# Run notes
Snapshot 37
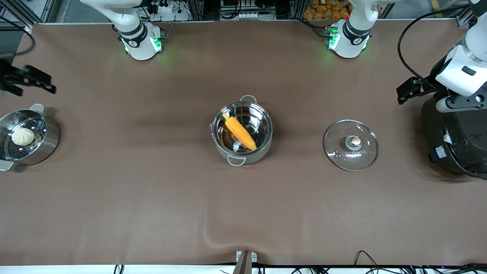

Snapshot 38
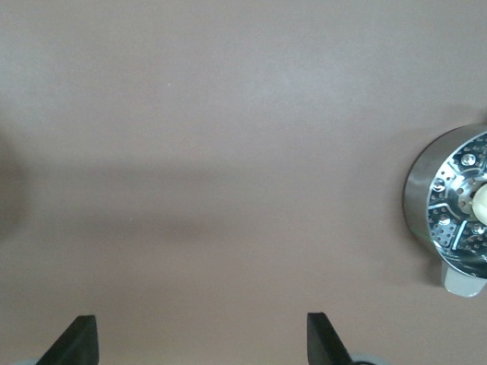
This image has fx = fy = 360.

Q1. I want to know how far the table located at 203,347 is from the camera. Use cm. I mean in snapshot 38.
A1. 66.8 cm

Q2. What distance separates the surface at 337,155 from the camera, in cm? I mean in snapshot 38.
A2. 60.1 cm

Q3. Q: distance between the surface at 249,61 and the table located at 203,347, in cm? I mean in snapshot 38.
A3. 52.3 cm

